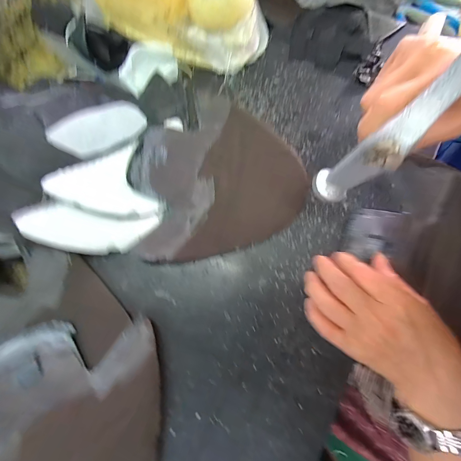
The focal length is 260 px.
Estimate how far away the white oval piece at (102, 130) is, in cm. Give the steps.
Edge pixels: (52, 145), (142, 112)
Actual span ~ 10.5 cm
Span in pixels = sqrt((142 - 52)**2 + (145 - 112)**2) = 96 px
Depth = focal length * actual span / span in pixels = 260 * 10.5 / 96 = 28.4 cm
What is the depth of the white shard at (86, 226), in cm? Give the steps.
Edge pixels: (12, 216), (148, 233)
Actual span ~ 13.8 cm
Span in pixels = sqrt((148 - 12)**2 + (233 - 216)**2) = 137 px
Depth = focal length * actual span / span in pixels = 260 * 13.8 / 137 = 26.2 cm
